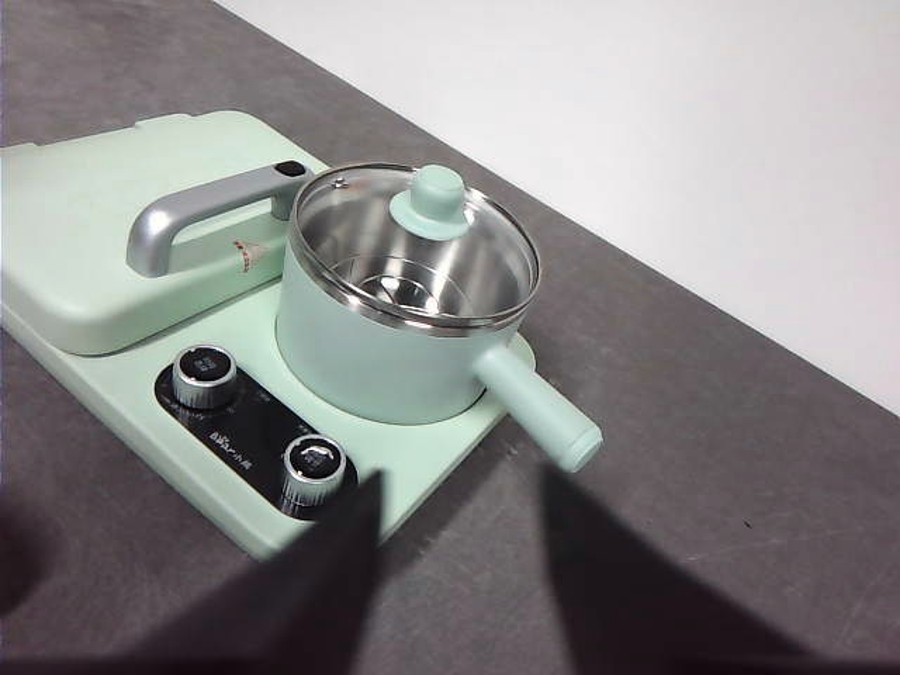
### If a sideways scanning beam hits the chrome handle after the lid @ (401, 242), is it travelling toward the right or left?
Left

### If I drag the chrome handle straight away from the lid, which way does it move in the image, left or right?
Left

